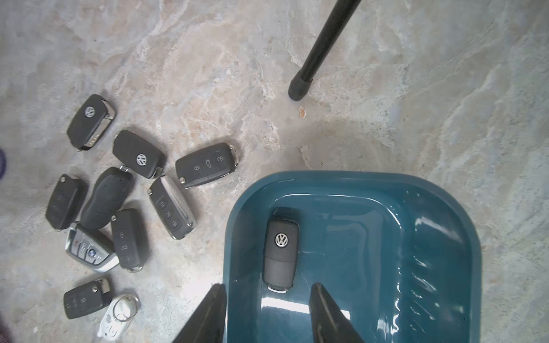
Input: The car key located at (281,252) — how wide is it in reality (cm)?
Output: 3.3 centimeters
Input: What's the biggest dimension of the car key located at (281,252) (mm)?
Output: 68 millimeters
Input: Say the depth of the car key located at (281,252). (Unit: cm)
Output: 18.7 centimeters
